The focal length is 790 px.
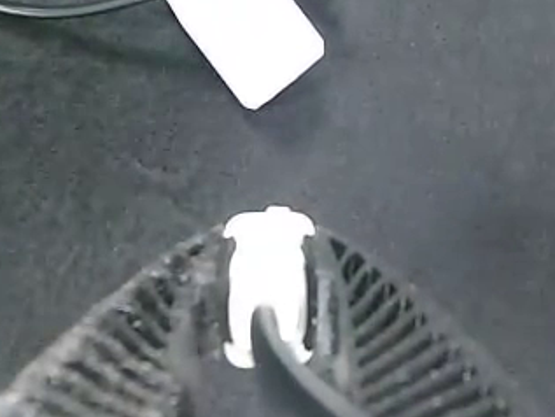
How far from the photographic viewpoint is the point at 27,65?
0.235m

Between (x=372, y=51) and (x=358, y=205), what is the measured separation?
5.0 cm

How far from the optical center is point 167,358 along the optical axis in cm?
10.2

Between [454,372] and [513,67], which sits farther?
[513,67]

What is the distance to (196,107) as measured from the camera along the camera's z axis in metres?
0.242

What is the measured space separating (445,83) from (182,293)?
162 mm

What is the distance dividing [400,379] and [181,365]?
27 millimetres

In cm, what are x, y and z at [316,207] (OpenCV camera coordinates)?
(1.2, 0.0, 24.8)

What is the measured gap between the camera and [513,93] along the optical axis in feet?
0.839

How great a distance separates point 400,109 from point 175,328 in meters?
0.160

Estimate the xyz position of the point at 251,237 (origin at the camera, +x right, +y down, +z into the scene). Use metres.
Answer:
(-0.004, 0.005, 0.128)

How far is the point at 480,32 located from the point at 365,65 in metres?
0.041

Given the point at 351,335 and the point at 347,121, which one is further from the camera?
the point at 347,121

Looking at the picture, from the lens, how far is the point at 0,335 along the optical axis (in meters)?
0.236

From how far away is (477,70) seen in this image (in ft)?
0.832

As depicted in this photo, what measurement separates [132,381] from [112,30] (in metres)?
0.161

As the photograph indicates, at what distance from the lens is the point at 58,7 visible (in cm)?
23.1

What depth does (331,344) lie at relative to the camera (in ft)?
0.347

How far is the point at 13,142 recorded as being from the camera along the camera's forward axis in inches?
9.25

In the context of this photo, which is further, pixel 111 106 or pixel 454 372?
pixel 111 106

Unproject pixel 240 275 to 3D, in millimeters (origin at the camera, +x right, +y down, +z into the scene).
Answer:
(-6, 10, 124)
